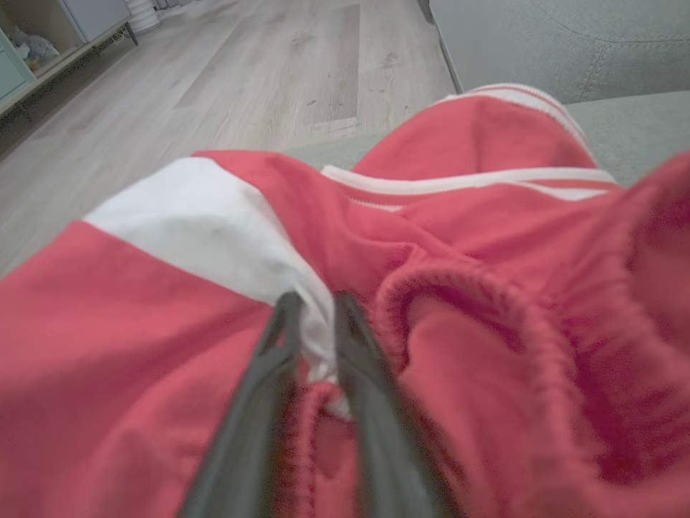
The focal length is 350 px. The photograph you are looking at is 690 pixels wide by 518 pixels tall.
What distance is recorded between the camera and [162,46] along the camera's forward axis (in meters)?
2.052

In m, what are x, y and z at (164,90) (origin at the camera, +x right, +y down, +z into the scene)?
(-0.801, -0.753, 1.518)

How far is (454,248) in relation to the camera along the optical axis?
9.1 centimetres

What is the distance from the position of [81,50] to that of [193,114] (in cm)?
114.8

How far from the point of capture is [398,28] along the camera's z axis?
1497 mm

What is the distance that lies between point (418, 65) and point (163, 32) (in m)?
2.043

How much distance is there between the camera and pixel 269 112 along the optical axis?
3.859ft

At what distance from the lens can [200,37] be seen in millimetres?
2020

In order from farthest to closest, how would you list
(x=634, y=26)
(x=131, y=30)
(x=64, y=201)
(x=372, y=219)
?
1. (x=131, y=30)
2. (x=64, y=201)
3. (x=634, y=26)
4. (x=372, y=219)

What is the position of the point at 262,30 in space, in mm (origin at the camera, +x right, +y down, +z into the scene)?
(-434, -1203, 1848)

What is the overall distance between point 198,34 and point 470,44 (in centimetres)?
201.0

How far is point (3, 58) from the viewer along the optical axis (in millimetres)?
1338

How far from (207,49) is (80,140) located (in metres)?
0.863

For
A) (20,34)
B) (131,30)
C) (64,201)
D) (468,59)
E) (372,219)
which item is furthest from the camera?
(131,30)

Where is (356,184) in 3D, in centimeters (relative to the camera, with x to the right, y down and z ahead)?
(0.3, -2.3, 11.0)

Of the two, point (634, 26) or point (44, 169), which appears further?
point (44, 169)

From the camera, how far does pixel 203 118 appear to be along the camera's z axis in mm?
1237

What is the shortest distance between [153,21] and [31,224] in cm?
216.9

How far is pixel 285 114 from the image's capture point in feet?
3.761

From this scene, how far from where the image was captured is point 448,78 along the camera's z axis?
1121mm

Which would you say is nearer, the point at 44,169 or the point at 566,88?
the point at 566,88

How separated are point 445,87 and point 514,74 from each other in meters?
0.670

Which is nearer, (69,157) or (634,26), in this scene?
(634,26)
